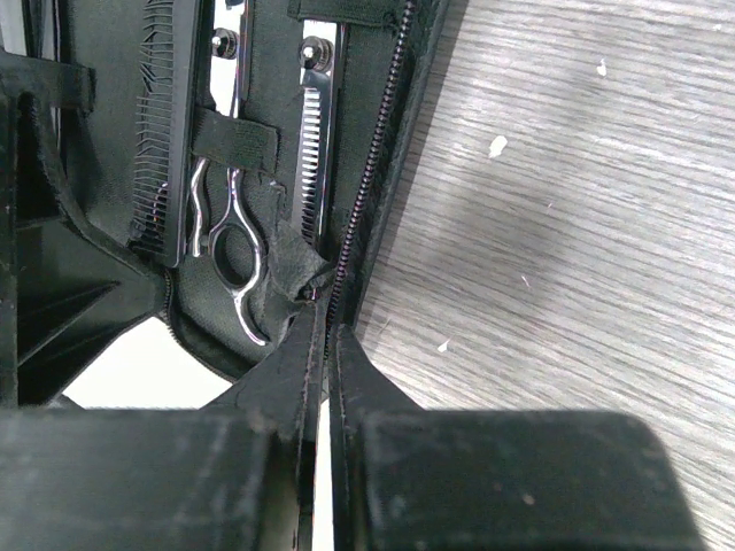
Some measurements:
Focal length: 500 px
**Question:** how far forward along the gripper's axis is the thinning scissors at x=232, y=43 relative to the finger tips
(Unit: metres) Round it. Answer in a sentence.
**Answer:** The fingertips would draw even with the thinning scissors at x=232, y=43 after a forward move of 0.08m.

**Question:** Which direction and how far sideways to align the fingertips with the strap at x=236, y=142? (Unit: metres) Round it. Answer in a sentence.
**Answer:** The side-to-side move that centers the gripper on the strap at x=236, y=142 is 0.03m left.

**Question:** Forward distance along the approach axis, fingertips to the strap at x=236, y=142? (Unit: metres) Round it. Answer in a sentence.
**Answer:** The strap at x=236, y=142 lies ahead of the gripper tips, along the gripper axis, by 0.05m.

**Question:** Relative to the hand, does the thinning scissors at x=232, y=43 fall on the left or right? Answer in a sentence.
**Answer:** Relative to my fingers, the thinning scissors at x=232, y=43 is on my left.

